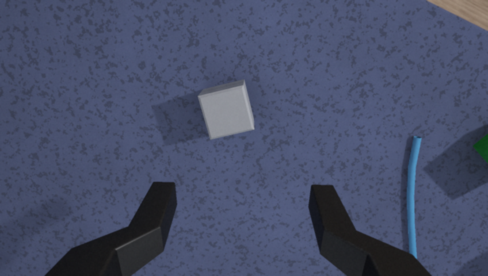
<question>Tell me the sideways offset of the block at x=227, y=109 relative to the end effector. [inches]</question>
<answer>Left: 0.5 in.</answer>
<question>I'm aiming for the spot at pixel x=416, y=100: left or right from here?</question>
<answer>Right.</answer>
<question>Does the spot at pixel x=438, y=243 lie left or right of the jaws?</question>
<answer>Right.</answer>
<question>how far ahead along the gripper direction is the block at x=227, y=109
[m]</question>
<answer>~0.096 m.</answer>
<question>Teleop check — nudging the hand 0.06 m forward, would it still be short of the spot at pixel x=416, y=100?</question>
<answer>Yes.</answer>
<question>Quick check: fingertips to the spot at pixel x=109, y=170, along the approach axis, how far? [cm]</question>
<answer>~11.8 cm.</answer>
